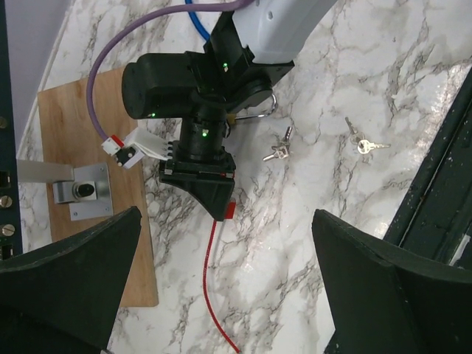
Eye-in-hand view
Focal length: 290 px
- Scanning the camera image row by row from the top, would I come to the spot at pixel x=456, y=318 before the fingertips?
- No.
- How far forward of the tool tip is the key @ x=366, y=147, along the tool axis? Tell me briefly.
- Still 23.1 centimetres.
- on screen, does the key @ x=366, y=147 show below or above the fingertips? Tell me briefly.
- In the image, the key @ x=366, y=147 is above the fingertips.
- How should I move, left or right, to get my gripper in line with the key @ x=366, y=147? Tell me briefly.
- Looks like right.
